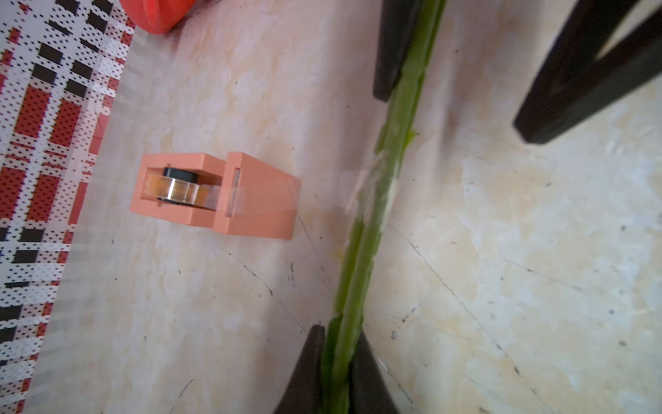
Could you estimate how far point column 412, row 227 is from the camera? I need it in inches.
5.3in.
Could you estimate how far point column 87, row 310 is from the camera? I need it in inches.
11.8in.
Could you estimate how far point column 186, row 160 is from the camera? I need it in inches.
6.0in.
Could you estimate how far point column 135, row 394 is from the camera? I need it in inches.
8.9in.
Could you estimate how far point column 180, row 163 is from the camera? I need it in inches.
6.1in.
